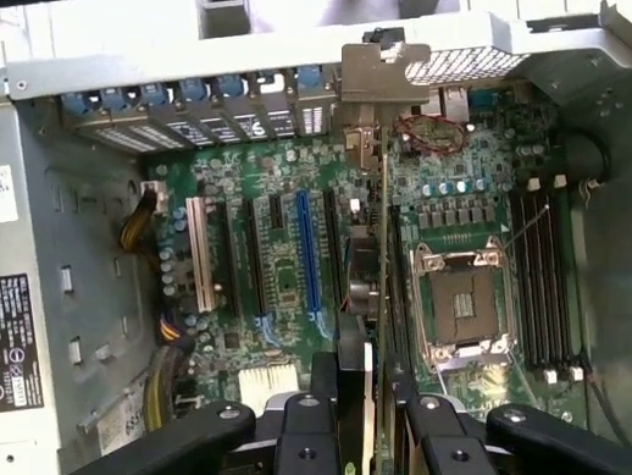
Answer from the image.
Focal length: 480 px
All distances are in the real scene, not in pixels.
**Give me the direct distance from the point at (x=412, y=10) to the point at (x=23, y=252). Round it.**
Roughly 32 centimetres.

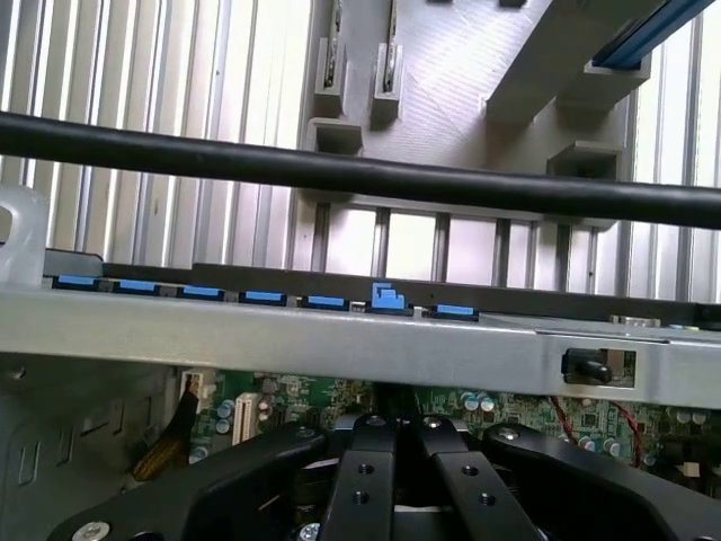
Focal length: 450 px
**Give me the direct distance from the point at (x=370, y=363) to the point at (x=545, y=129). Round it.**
Roughly 24 centimetres.

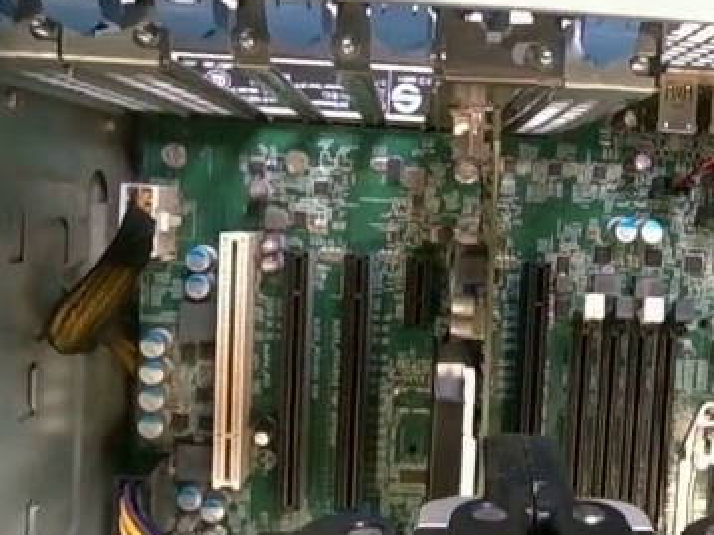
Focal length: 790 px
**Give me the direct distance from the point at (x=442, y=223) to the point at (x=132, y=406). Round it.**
Roughly 13 centimetres.

